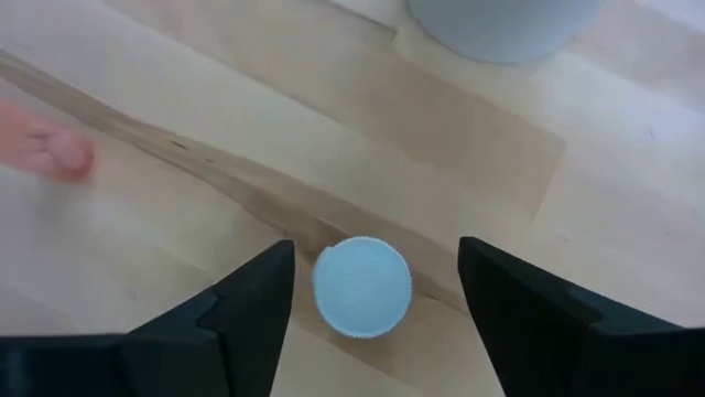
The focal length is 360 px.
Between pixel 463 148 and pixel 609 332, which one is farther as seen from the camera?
pixel 463 148

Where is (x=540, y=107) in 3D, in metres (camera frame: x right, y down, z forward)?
(0.091, -0.042, 0.171)

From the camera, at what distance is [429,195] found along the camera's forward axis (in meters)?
0.16

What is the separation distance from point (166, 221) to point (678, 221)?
0.755ft

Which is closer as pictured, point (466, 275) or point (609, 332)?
point (609, 332)

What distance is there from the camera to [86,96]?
0.17 metres

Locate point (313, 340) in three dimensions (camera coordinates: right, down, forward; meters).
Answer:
(-0.016, 0.060, 0.150)

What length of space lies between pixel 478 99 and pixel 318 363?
14.0 cm

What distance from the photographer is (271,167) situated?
166mm

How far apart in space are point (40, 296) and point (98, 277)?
26 millimetres

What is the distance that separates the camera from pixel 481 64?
176 mm

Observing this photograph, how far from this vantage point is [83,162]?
164mm

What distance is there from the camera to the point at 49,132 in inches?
6.70

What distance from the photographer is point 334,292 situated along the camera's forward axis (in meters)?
0.09

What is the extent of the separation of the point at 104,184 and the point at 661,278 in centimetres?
25.3

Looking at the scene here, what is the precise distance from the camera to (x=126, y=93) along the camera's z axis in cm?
17.4
